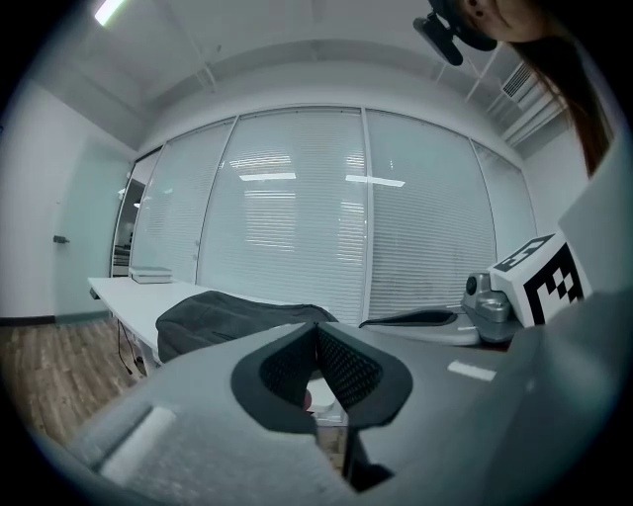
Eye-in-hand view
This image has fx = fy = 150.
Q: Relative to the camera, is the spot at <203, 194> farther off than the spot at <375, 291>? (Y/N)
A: Y
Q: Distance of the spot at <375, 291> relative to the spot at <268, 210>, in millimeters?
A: 796 millimeters
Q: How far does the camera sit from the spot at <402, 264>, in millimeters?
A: 791 millimeters
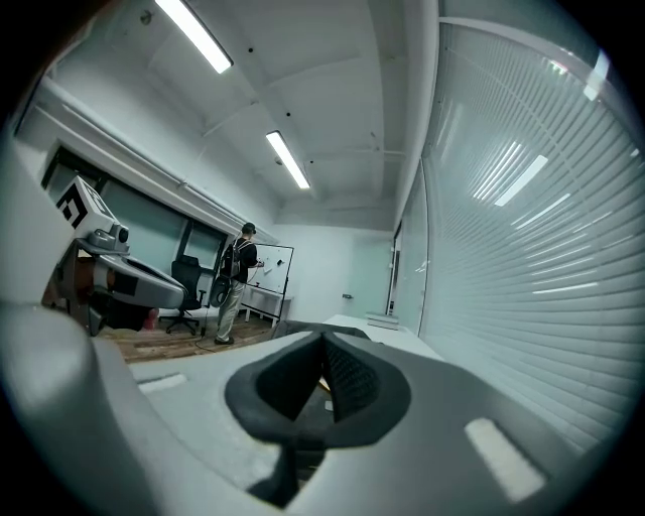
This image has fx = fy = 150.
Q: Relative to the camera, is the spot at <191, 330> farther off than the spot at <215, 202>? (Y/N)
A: N
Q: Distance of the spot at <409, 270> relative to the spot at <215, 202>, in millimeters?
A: 3257 millimeters
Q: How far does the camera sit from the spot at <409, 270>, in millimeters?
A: 1461 millimeters
